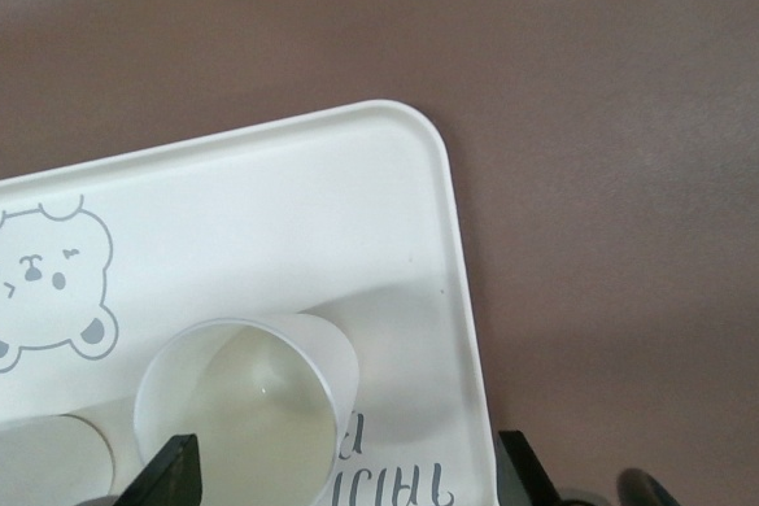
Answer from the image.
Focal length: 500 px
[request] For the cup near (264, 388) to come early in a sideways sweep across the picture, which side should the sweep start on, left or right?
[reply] left
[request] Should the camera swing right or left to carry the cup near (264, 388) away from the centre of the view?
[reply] right
